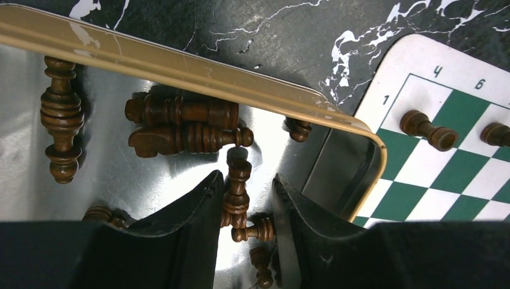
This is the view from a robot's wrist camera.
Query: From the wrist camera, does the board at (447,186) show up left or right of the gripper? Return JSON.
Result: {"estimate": "right"}
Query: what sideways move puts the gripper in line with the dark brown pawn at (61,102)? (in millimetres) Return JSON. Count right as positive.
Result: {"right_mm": -83}
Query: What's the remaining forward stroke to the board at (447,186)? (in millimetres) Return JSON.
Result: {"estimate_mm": 28}
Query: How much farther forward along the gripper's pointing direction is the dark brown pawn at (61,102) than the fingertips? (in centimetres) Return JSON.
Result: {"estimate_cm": 0.7}
